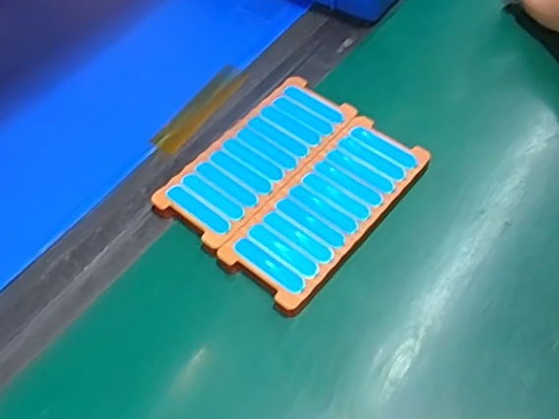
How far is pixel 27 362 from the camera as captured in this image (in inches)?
16.14

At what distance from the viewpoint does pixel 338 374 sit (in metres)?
0.397

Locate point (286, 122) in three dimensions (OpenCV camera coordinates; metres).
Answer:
(0.006, -0.073, 0.498)

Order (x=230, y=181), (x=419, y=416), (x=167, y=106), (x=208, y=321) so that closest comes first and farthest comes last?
(x=419, y=416), (x=208, y=321), (x=230, y=181), (x=167, y=106)

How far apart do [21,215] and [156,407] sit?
0.214 meters

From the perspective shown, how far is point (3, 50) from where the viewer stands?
621 mm

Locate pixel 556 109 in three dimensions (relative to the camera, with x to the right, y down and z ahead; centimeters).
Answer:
(26.2, -9.4, 56.3)

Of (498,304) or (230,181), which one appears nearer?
(498,304)

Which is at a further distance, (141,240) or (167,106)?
(167,106)

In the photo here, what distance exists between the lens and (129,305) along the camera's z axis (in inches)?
16.77

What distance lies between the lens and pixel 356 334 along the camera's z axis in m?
0.409

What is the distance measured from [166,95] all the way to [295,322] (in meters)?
0.265

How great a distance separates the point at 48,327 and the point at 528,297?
338mm

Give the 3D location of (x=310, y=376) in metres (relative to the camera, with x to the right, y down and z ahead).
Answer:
(0.021, 0.111, 0.395)

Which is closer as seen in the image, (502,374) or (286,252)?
(502,374)

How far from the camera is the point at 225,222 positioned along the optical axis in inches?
17.52

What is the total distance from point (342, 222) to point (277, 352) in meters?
0.106

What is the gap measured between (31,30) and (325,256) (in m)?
0.433

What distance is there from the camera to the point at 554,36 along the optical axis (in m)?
0.535

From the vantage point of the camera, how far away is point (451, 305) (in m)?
0.417

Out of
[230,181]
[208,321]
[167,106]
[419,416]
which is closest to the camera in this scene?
[419,416]

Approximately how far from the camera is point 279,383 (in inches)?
15.40

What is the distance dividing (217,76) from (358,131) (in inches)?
6.24
